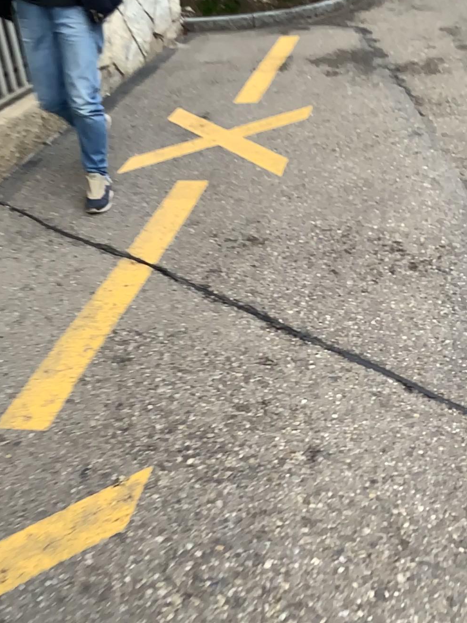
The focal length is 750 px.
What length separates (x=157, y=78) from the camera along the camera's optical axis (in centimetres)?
508

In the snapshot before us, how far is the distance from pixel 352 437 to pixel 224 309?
75cm

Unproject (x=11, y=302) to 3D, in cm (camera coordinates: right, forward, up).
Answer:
(-77, 264, 3)

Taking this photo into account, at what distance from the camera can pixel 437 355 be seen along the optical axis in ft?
7.11

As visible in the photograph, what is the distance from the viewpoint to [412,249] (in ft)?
9.03

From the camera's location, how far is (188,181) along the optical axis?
3473 millimetres

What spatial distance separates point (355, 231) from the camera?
291 centimetres

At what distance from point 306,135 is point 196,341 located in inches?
75.6

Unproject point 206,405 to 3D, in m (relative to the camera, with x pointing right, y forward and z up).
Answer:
(-0.07, 2.04, -0.26)

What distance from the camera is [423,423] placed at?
191 cm

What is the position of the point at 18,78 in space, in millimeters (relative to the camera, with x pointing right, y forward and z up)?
(-1112, 4001, 1203)

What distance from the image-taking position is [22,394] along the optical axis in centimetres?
215

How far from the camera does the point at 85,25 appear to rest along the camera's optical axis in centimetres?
308

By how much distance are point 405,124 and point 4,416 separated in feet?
8.91

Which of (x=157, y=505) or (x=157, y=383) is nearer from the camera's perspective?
(x=157, y=505)

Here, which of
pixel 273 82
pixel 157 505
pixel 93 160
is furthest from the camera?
pixel 273 82

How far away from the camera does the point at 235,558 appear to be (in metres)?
1.57

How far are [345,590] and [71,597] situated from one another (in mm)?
560

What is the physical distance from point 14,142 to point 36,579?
110 inches

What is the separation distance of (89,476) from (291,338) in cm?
78

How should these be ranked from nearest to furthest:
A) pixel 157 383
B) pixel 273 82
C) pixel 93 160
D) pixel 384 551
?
1. pixel 384 551
2. pixel 157 383
3. pixel 93 160
4. pixel 273 82
